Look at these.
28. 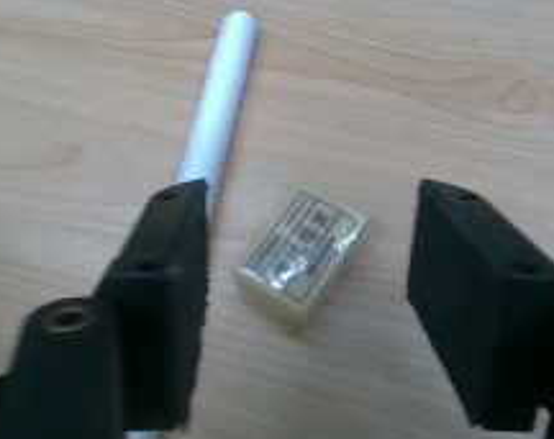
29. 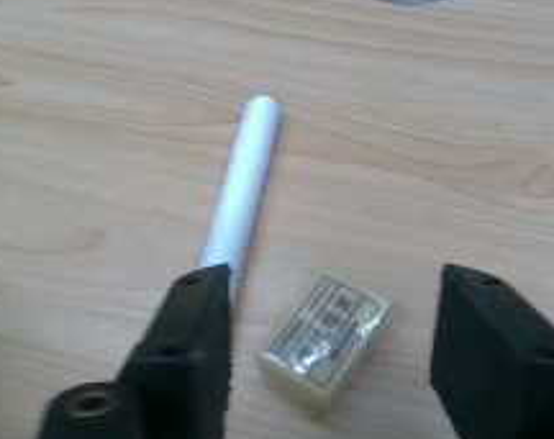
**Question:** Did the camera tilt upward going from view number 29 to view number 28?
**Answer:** no

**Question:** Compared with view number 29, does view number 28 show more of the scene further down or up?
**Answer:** down

